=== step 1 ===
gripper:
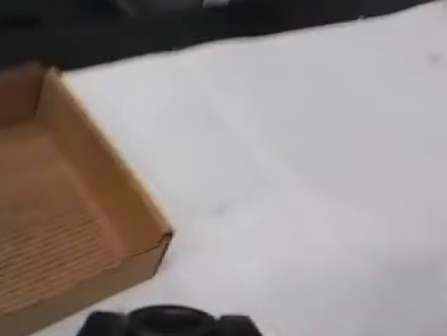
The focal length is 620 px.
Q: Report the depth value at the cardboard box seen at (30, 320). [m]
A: 0.317 metres or so.
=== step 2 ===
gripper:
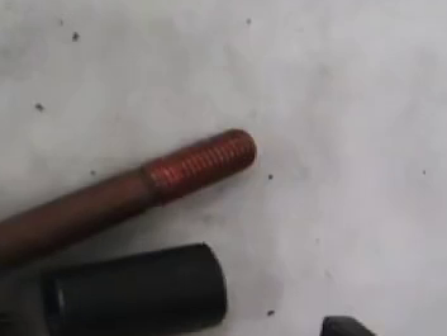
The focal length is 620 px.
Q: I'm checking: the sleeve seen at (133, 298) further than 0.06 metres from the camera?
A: yes
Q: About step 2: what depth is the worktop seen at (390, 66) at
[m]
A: Maybe 0.172 metres.
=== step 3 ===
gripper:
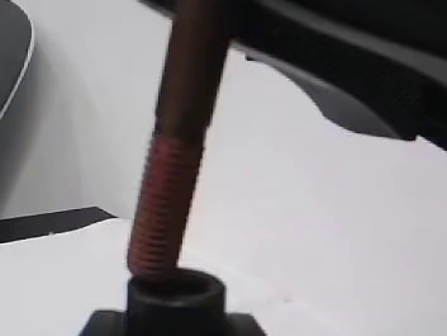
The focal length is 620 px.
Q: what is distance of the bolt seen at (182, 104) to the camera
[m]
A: Estimated at 0.098 metres.
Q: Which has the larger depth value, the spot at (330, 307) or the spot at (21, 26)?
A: The spot at (21, 26) is farther.
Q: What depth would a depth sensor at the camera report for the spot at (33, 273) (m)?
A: Its depth is about 0.642 metres.
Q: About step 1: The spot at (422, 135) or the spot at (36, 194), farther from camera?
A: The spot at (422, 135) lies farther out.
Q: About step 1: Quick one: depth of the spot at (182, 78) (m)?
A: Estimated at 0.522 metres.
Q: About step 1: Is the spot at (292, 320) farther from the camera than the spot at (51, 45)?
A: no
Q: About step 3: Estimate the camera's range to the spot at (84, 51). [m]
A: It's roughly 0.919 metres from the lens.
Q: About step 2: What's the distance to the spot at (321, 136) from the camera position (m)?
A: 0.161 metres, roughly.
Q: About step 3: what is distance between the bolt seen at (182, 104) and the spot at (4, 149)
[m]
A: I get 0.990 metres.
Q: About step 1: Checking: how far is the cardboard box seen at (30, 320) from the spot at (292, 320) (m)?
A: Approximately 0.157 metres.
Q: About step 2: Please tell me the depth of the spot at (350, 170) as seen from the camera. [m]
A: Approximately 0.164 metres.
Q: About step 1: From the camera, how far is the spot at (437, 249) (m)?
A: 0.461 metres.
